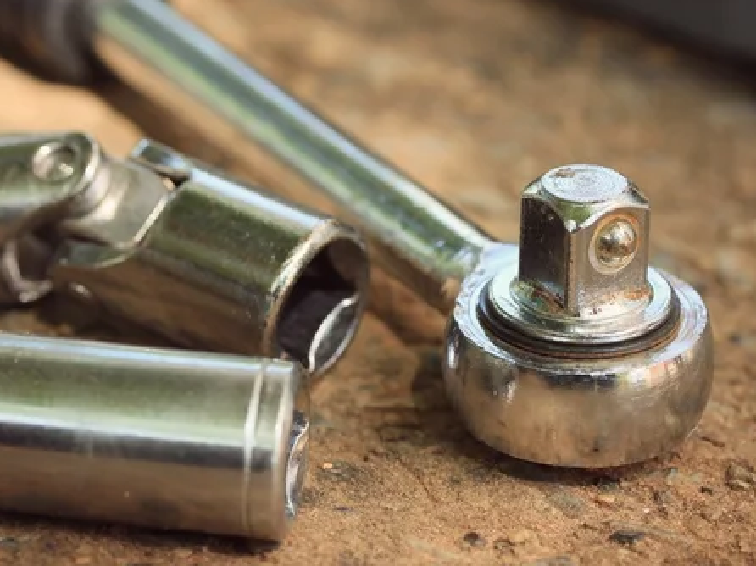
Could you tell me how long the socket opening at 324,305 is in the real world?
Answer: 0.6 inches.
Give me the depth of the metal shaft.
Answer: I'd estimate 11.5 inches.
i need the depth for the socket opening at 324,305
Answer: 10.5 inches, roughly.
